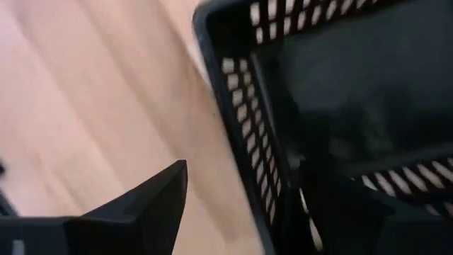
vertical aim offset for the black basket seen at (340, 106), gripper frame:
Up: 2.2 centimetres
the black basket seen at (340, 106) lateral side:
Right
the black basket seen at (340, 106) distance along gripper axis:
3.0 centimetres
